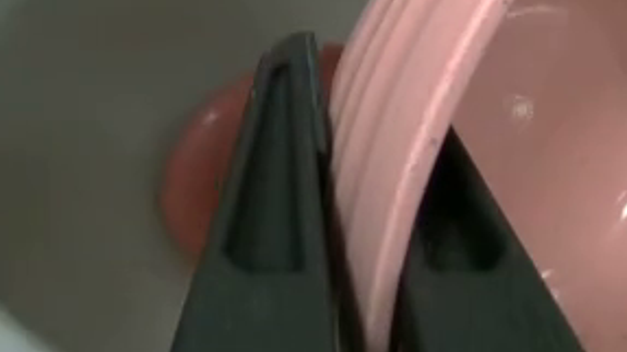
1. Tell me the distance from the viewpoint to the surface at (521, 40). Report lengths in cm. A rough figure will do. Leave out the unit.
15
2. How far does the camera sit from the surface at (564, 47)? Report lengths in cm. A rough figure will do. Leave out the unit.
15
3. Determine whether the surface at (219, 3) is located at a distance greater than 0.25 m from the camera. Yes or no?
Yes
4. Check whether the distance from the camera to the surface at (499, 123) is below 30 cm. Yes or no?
Yes
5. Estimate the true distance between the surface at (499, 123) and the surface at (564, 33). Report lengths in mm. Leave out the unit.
24
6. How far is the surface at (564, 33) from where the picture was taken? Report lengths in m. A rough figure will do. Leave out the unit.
0.15
